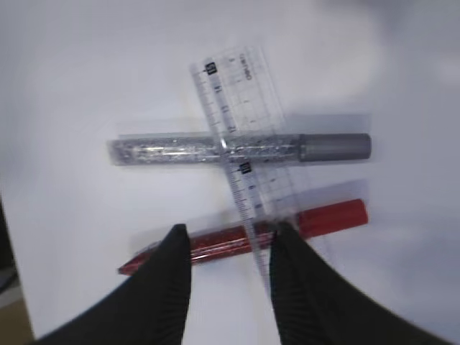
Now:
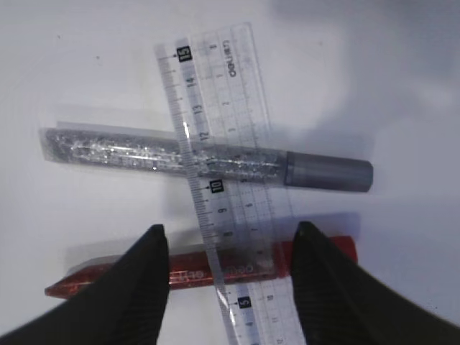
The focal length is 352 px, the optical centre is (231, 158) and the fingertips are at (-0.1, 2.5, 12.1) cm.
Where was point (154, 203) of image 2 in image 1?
[200, 188]
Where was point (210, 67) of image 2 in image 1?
[231, 75]
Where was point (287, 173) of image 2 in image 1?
[301, 151]
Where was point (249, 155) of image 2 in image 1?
[268, 140]
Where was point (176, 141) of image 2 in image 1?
[211, 137]
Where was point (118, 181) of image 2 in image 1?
[169, 176]
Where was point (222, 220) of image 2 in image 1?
[253, 195]
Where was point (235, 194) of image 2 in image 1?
[261, 172]
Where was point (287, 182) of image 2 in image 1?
[301, 158]
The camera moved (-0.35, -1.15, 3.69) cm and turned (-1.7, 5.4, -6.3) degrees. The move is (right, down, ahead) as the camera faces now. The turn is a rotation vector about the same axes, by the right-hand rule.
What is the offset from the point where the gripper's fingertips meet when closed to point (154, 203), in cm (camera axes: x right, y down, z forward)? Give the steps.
In image 1: (200, 188)
Lens distortion: small
Corrected for the turn = (200, 188) rotated by (1.7, -5.4, 6.3) degrees = (164, 172)
Parallax in y = 172 - 203 = -31 px
Pixels from centre = 172 - 158 = 14 px
Depth = (focal length * move down - pixels from centre * move ahead) / parallax = (352 * (-1.15) - 14 * 3.69) / (-31) = (-404.8 - 51.66) / (-31) = -456.46 / (-31) = 14.7 cm
Right of the camera = (x - centre x) * depth / focal length = (154 - 231) * 14.7 / 352 = -3.2 cm
Down from the camera = (y - centre y) * depth / focal length = (203 - 158) * 14.7 / 352 = 1.9 cm
From the fingertips = (right, down, depth) - fingertips = (-3.2, 1.9, 14.7) - (-0.1, 2.5, 12.1) = (-3.1, -0.6, 2.6) cm
Between the fingers? no
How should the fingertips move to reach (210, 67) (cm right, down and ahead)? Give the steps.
In image 1: (231, 75)
Lens distortion: small
Corrected for the turn = (231, 75) rotated by (1.7, -5.4, 6.3) degrees = (207, 62)
Parallax in y = 62 - 67 = -5 px, too small to triangulate
Depth by eye ~ 14.1 cm
Right of the camera = (x - centre x) * depth / focal length = (210 - 231) * 14.1 / 352 = -0.8 cm
Down from the camera = (y - centre y) * depth / focal length = (67 - 158) * 14.1 / 352 = -3.6 cm
From the fingertips = (right, down, depth) - fingertips = (-0.8, -3.6, 14.1) - (-0.1, 2.5, 12.1) = (-0.7, -6.1, 2.0) cm
Between the fingers? no
